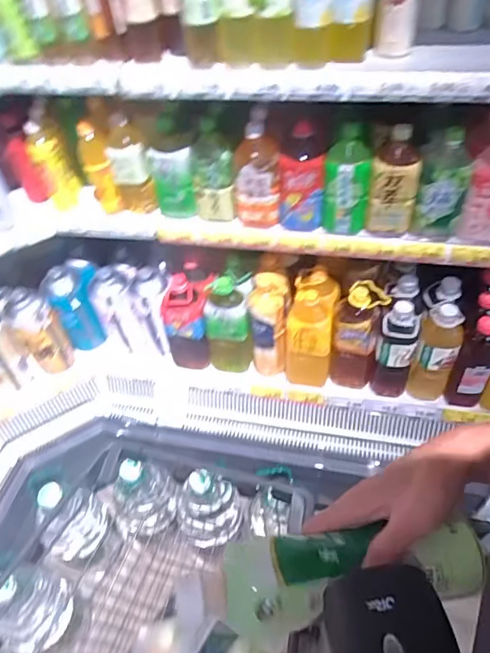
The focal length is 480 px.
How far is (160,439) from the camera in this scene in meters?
1.253

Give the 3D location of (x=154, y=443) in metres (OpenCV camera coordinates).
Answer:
(-0.235, 0.303, 1.247)

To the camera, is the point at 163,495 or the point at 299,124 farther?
the point at 163,495

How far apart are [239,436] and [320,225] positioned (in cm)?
56.6

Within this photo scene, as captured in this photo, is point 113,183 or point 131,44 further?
point 113,183

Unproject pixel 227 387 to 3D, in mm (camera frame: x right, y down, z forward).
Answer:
(-47, 162, 1273)

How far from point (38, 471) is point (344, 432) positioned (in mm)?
785

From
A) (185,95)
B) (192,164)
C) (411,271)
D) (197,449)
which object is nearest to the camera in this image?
(185,95)

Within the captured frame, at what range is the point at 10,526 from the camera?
114.8cm

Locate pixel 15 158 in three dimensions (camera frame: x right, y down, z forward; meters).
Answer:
(-0.529, -0.387, 1.114)

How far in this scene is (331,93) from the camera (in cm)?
78.1

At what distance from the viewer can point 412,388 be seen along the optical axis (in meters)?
1.171

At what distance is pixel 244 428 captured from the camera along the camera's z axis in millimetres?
1237

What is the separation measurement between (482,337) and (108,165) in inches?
34.10

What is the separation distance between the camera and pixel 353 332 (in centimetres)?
107.0

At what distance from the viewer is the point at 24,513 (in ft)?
3.848

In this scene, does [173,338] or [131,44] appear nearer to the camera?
[131,44]

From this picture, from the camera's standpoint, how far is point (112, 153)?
3.222 ft

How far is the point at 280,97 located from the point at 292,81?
0.039 m

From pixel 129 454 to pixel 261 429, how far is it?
344 mm

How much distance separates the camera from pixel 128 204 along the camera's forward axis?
1.089 metres

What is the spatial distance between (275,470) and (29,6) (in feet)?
3.486

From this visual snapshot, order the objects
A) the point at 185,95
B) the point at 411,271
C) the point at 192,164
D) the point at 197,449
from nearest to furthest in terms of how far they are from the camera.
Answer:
the point at 185,95 < the point at 192,164 < the point at 411,271 < the point at 197,449
